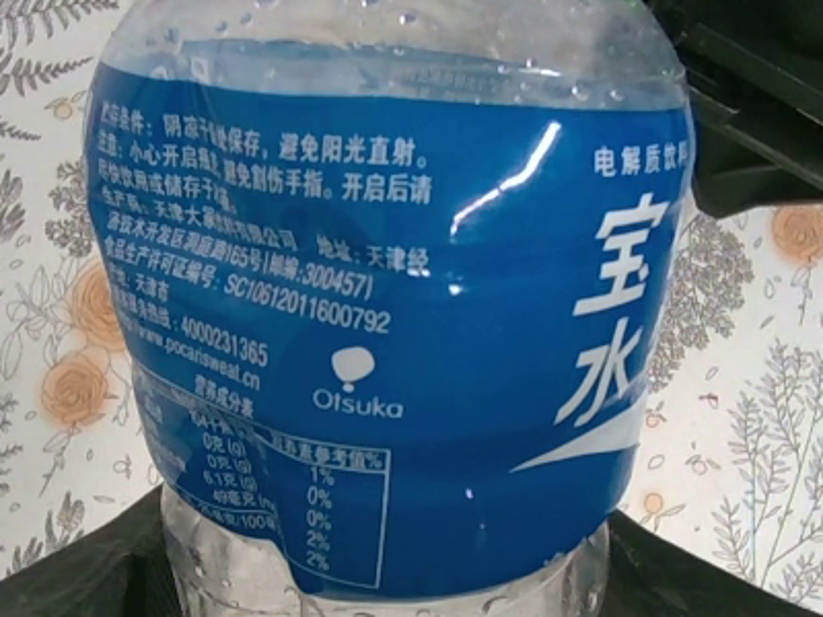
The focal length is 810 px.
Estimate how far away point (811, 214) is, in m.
0.372
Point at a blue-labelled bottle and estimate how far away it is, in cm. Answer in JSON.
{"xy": [383, 297], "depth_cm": 6.3}
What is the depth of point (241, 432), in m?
0.075
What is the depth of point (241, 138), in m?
0.063
